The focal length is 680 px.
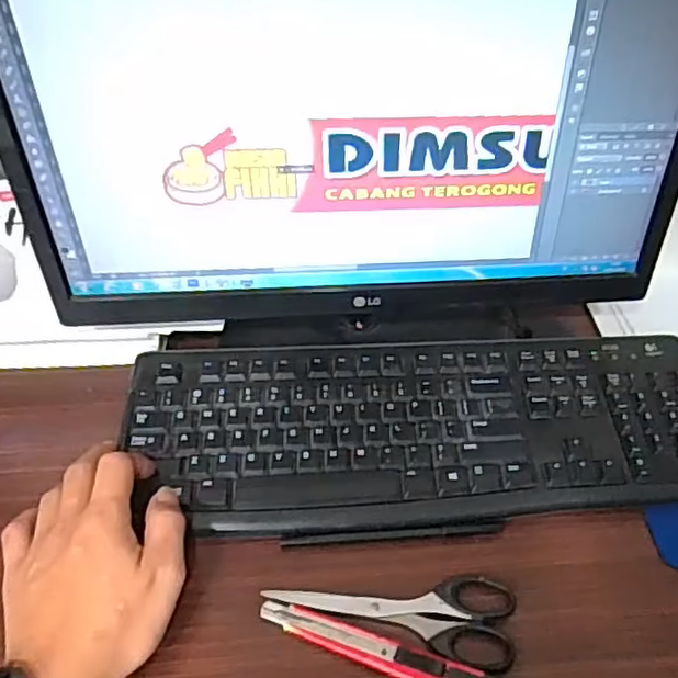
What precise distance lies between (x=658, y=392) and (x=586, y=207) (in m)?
0.159

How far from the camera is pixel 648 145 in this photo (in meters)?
0.434

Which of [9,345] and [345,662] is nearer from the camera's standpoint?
[345,662]

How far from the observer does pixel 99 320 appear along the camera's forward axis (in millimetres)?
504

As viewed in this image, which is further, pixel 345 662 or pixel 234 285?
pixel 234 285

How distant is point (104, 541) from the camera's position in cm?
38.9

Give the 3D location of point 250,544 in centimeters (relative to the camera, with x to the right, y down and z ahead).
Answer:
(-5.7, 13.6, 44.8)

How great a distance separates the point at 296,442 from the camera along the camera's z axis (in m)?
0.483

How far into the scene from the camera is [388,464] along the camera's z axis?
0.469 metres

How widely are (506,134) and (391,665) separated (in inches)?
12.98

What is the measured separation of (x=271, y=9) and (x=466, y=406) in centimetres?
39.2

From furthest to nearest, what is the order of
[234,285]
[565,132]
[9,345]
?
[9,345], [234,285], [565,132]

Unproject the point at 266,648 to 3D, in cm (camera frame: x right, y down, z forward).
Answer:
(-4.2, 18.2, 39.7)

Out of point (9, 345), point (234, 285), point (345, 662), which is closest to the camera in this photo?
point (345, 662)

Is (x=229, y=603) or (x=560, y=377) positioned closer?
(x=229, y=603)

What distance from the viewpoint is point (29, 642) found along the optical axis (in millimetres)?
368

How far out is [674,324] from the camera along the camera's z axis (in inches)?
29.89

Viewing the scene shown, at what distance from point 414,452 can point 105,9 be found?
43.5 centimetres

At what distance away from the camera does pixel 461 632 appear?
39.8cm

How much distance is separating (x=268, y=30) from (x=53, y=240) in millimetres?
294

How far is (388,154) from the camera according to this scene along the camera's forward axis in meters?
0.433

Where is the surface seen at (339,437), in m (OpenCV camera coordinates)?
(0.001, 0.071, 0.485)
